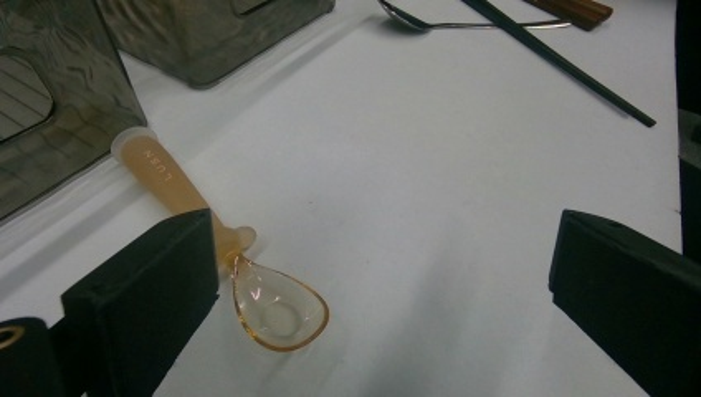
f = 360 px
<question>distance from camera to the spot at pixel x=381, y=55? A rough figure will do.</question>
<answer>Its depth is about 0.26 m.</answer>
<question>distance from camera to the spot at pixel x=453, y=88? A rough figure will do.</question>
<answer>Its depth is about 0.24 m.</answer>
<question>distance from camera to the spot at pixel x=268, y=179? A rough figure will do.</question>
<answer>Its depth is about 0.18 m.</answer>
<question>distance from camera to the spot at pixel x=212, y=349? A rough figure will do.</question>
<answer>Its depth is about 0.13 m.</answer>
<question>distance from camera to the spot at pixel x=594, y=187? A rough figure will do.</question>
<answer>Its depth is about 0.20 m.</answer>
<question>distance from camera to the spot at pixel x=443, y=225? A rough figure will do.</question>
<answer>Its depth is about 0.17 m.</answer>
